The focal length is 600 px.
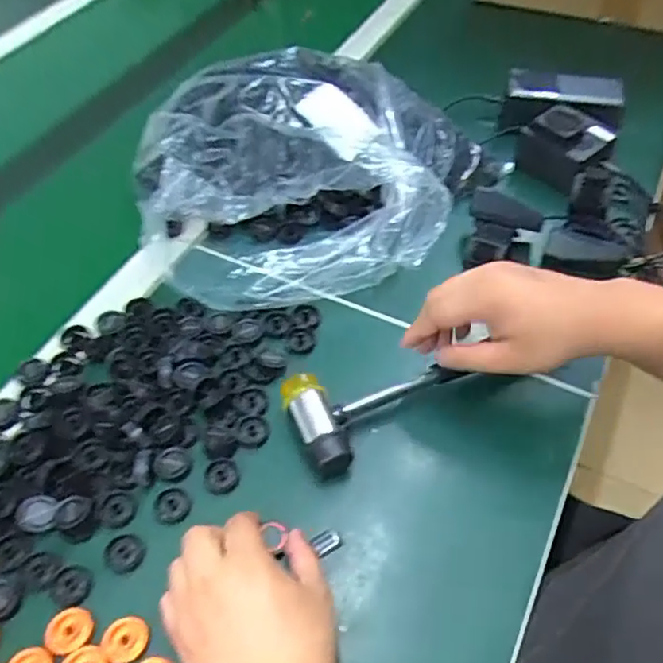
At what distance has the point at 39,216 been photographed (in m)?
0.90

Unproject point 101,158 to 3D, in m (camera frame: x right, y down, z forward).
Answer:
(-0.333, -0.250, 0.902)

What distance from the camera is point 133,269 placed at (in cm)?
59.5

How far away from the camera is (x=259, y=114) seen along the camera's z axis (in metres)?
0.59

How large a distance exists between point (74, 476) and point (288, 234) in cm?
29.6

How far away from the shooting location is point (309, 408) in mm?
446

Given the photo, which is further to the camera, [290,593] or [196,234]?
[196,234]

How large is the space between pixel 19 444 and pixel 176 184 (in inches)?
10.27

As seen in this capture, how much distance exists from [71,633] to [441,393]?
0.31 metres

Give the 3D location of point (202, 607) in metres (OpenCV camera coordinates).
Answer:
(-0.071, 0.153, 0.331)

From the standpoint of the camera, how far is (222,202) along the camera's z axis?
593 mm

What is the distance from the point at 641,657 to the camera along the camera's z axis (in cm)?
25.4

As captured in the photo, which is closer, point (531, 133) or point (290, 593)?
point (290, 593)

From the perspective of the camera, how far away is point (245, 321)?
532mm

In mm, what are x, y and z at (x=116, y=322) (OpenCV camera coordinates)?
(-189, -8, 540)

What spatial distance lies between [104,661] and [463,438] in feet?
0.94

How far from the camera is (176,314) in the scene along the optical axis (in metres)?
0.54

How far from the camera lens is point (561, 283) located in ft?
1.33

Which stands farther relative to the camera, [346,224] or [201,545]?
[346,224]

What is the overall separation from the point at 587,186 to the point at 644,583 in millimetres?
367

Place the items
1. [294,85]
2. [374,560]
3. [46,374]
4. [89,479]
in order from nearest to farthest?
[374,560] < [89,479] < [46,374] < [294,85]

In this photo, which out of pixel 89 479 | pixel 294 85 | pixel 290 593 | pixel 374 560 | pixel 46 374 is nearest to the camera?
pixel 290 593

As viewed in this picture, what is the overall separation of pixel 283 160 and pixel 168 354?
21.2 centimetres
